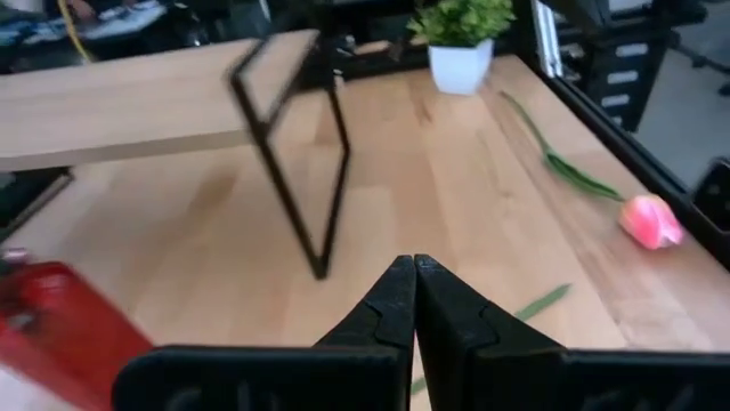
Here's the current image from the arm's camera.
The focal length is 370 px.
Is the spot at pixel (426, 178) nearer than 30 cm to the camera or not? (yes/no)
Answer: no
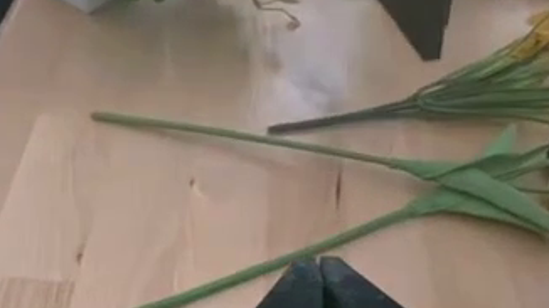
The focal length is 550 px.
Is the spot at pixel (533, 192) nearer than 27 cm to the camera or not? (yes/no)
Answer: no
